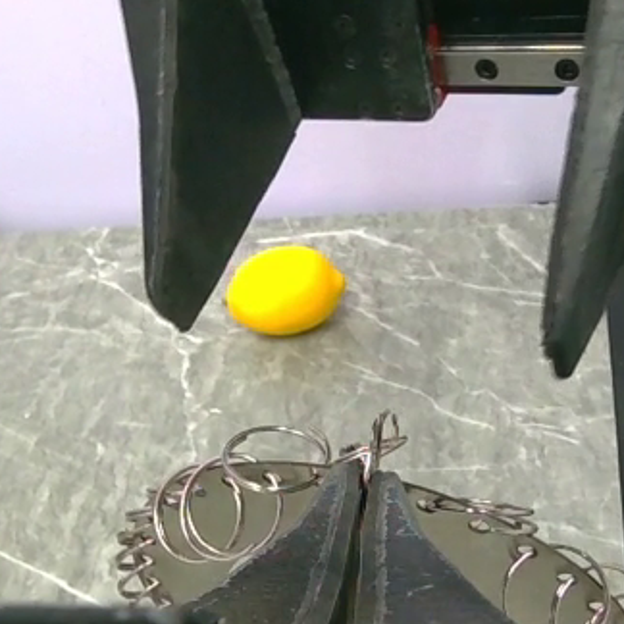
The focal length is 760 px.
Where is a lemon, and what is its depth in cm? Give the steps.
Pixel: (284, 291)
Endpoints: (228, 290), (341, 290)
Span in the image = 341 - 228 = 113 px
Physical span ~ 8.7 cm
Distance = focal length * physical span / span in the image = 760 * 8.7 / 113 = 58.5 cm
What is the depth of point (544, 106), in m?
0.67
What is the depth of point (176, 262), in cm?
16.1
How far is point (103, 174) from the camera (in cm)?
78.0
